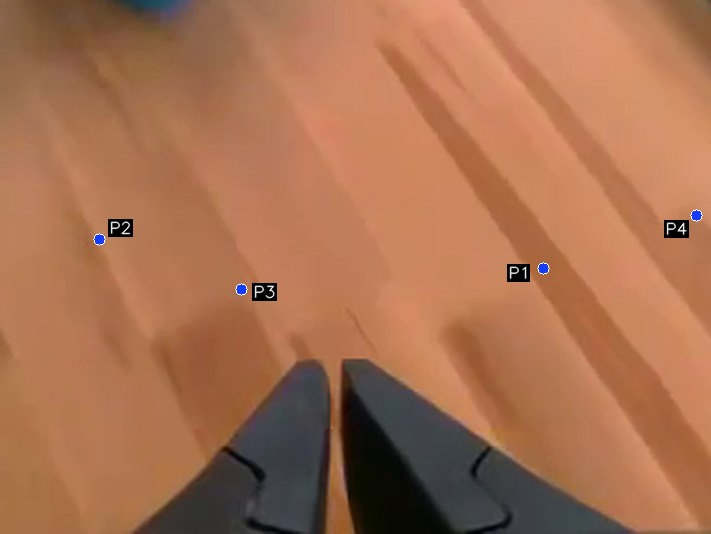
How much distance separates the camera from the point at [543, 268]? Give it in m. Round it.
0.26

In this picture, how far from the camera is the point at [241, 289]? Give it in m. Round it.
0.24

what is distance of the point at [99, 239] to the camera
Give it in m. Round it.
0.24

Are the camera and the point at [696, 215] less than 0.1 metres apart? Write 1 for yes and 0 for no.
0

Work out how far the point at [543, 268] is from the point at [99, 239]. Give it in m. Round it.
0.16

